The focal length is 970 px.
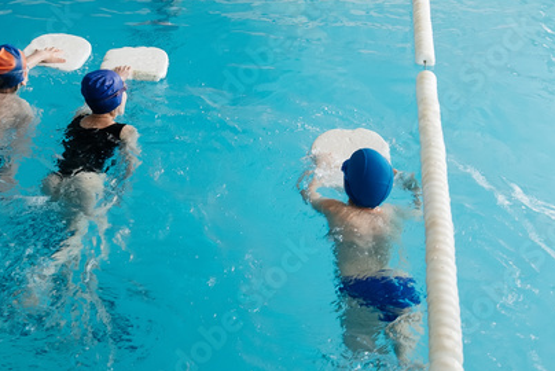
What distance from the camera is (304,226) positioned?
344cm

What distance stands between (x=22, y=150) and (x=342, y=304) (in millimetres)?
1347

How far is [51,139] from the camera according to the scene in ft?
12.4

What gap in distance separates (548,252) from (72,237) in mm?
1574

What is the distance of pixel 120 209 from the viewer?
3424 millimetres

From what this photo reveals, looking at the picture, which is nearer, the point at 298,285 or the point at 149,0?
the point at 298,285

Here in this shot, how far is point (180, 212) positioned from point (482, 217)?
3.46 feet

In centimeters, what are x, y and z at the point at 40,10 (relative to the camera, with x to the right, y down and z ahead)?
(-126, -93, 503)

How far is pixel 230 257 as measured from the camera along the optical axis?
3.29 meters

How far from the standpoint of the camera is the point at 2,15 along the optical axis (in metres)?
4.94

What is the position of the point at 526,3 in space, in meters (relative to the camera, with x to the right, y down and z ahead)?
(1.35, -1.00, 5.50)

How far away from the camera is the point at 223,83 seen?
4.43 meters

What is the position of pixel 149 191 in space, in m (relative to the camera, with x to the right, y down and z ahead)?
(-0.47, 0.02, 3.57)

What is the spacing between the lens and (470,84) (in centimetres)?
454

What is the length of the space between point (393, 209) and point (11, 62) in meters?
1.45

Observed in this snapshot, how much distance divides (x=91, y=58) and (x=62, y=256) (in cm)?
165

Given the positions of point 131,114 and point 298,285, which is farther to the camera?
point 131,114

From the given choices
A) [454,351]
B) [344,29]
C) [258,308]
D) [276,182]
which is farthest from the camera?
[344,29]

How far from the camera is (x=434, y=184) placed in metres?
3.03

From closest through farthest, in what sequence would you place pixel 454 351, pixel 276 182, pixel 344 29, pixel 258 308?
pixel 454 351
pixel 258 308
pixel 276 182
pixel 344 29

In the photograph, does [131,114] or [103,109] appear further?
[131,114]

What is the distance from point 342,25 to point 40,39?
5.15ft

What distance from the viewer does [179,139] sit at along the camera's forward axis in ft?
12.9
